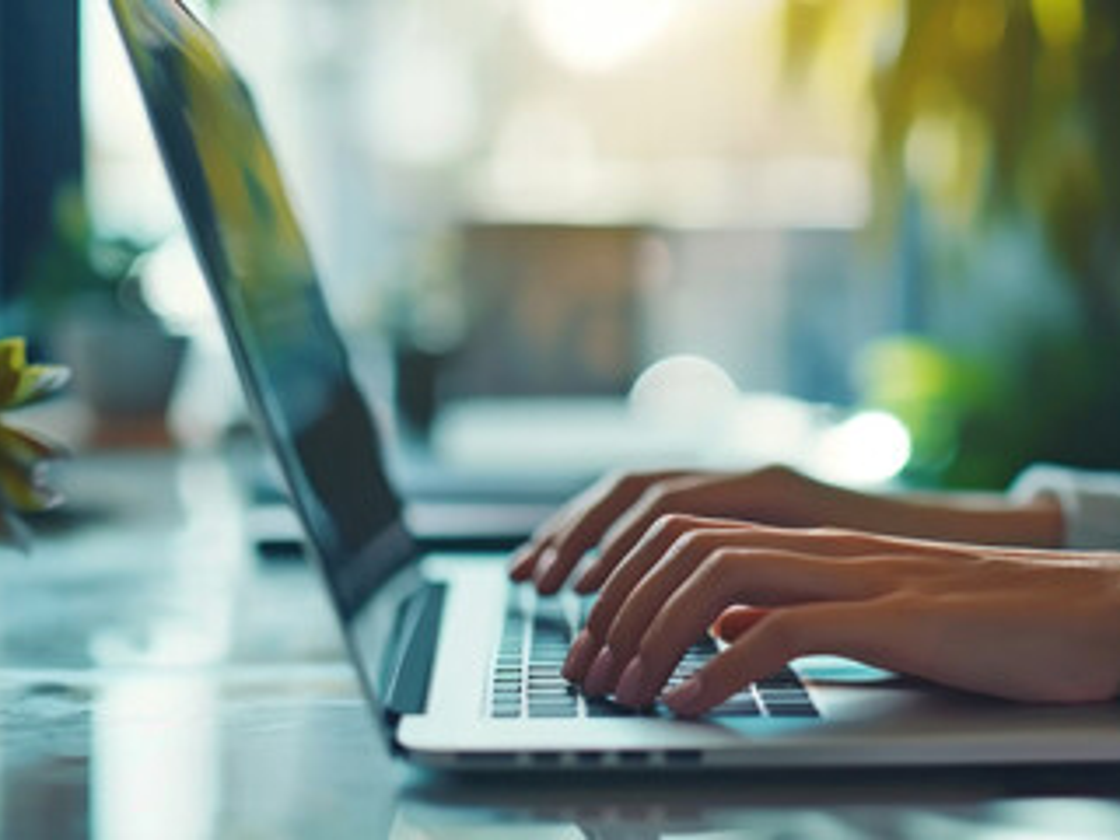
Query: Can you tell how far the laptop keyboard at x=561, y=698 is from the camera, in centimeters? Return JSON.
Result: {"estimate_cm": 72}
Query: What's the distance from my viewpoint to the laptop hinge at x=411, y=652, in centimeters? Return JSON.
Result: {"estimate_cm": 80}
